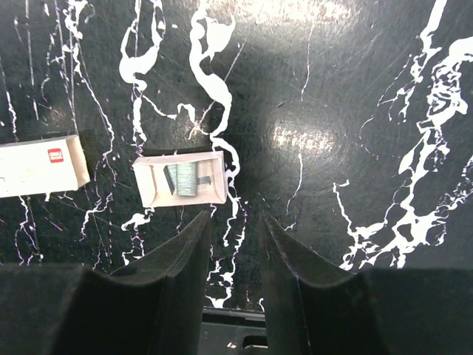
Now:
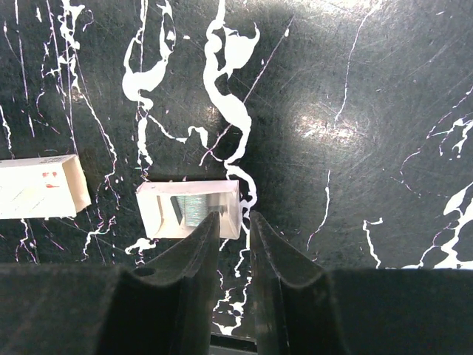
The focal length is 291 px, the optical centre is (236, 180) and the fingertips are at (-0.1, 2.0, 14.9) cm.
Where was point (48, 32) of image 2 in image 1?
[54, 24]
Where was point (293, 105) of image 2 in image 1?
[265, 81]
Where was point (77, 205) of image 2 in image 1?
[79, 180]
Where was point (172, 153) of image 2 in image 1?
[164, 129]
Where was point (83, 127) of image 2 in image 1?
[83, 109]
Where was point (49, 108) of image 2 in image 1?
[53, 92]
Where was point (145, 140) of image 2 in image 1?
[140, 119]
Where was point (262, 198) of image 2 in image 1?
[245, 167]
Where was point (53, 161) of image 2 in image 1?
[56, 139]
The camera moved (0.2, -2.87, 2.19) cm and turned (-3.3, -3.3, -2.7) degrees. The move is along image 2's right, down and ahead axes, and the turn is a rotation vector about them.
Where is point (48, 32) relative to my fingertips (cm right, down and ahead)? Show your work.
Match in image 1: (54, 24)
Lens distortion: small
Without the rotation = (54, 24) rotated by (3.3, 3.3, 2.7) degrees = (79, -1)
Parallax in y = -1 - 32 = -33 px
Pixels from centre = -1 - 180 = -181 px
Depth = (focal length × move down - pixels from centre × move ahead) / parallax = (291 × (-2.87) - (-181) × 2.19) / (-33) = (-835.17 - (-396.39)) / (-33) = -438.78 / (-33) = 13.3 cm
Right of the camera ≈ -8.8 cm
Down from the camera ≈ -6.9 cm
Offset = (right, down, depth) - fingertips = (-8.8, -6.9, 13.3) - (-0.1, 2.0, 14.9) = (-8.7, -8.9, -1.6) cm
Is that point where the fingertips would close? no
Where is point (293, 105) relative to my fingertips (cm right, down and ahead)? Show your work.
Match in image 1: (265, 81)
Lens distortion: small
Without the rotation = (265, 81) rotated by (3.3, 3.3, 2.7) degrees = (288, 63)
Parallax in y = 63 - 105 = -42 px
Pixels from centre = 63 - 180 = -117 px
Depth = (focal length × move down - pixels from centre × move ahead) / parallax = (291 × (-2.87) - (-117) × 2.19) / (-42) = (-835.17 - (-256.23)) / (-42) = -578.94 / (-42) = 13.8 cm
Right of the camera = (x - centre x) × depth / focal length = (293 - 236) × 13.8 / 291 = 2.7 cm
Down from the camera = (y - centre y) × depth / focal length = (105 - 180) × 13.8 / 291 = -3.6 cm
Offset = (right, down, depth) - fingertips = (2.7, -3.6, 13.8) - (-0.1, 2.0, 14.9) = (2.8, -5.6, -1.1) cm
Is that point where the fingertips would close? no
